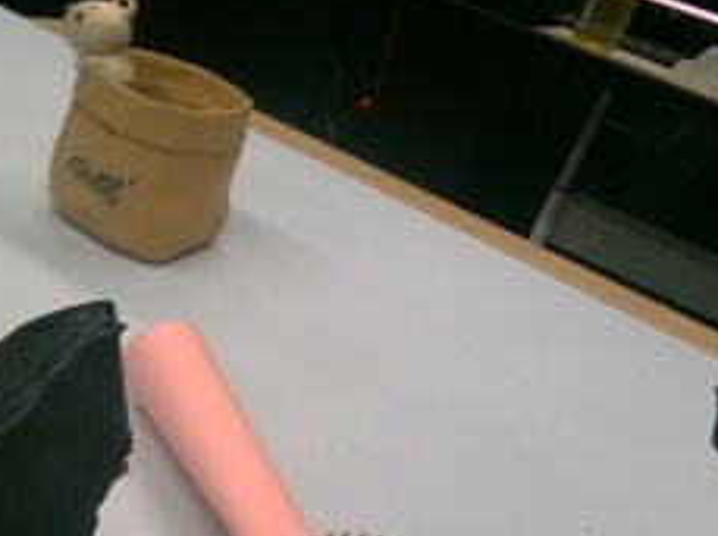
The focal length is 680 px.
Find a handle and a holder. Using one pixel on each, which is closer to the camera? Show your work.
Handle: at (208, 440), depth ≈ 20.0 cm
Holder: at (145, 158), depth ≈ 29.0 cm
Comparison: 20.0 < 29.0
Closer to the camera: handle
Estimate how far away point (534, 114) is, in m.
1.65
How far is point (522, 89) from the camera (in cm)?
164.0
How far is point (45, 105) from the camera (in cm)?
44.0
